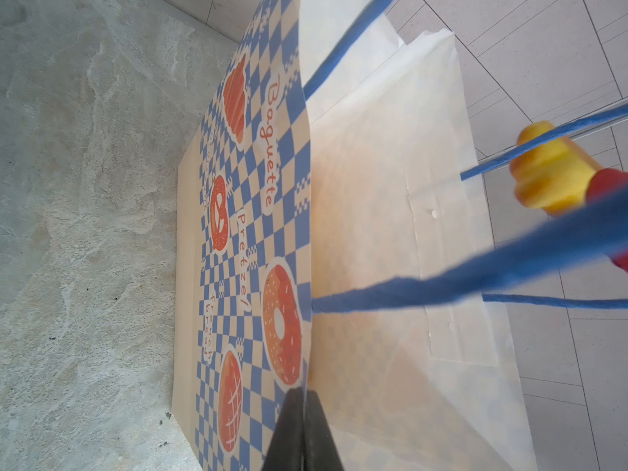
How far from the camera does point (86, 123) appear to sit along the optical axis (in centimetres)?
28.1

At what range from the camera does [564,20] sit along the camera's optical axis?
467 mm

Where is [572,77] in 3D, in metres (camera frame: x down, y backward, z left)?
(-0.296, -0.562, -0.516)

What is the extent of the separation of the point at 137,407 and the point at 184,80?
1.243 feet

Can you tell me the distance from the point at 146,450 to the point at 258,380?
0.801 feet

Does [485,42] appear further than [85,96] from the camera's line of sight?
Yes

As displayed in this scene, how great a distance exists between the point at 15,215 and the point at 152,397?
0.690 ft

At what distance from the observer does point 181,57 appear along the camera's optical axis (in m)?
0.364

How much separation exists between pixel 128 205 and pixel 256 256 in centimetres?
24.4

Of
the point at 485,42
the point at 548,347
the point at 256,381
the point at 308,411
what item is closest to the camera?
the point at 308,411

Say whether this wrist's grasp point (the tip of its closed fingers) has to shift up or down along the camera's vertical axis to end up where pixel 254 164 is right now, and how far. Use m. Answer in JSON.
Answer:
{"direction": "up", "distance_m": 0.088}

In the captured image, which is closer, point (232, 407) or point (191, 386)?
point (232, 407)

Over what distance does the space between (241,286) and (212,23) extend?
0.441 meters

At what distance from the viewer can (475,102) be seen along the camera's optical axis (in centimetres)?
62.9

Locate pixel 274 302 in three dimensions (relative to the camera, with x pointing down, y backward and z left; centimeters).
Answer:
(2.7, -11.4, 1.7)

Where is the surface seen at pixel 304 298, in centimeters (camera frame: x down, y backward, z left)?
(2.1, -9.5, 0.4)

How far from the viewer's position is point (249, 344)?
0.430ft

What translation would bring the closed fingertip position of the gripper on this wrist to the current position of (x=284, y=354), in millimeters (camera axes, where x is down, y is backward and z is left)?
(-9, -11, 7)

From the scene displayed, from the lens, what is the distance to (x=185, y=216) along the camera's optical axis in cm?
27.7

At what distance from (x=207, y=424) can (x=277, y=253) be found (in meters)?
0.144

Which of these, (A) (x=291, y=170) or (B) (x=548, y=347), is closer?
(A) (x=291, y=170)

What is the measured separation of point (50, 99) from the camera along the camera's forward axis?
0.266m

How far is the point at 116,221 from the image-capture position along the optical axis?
0.917 ft

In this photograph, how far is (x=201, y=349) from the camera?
0.204 metres

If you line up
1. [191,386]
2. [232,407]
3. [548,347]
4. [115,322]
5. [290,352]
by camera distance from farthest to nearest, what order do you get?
[548,347]
[115,322]
[191,386]
[232,407]
[290,352]

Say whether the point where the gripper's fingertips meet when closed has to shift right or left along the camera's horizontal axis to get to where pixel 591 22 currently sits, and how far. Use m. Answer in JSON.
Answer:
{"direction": "right", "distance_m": 0.463}

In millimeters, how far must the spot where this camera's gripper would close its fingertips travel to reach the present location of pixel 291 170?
80
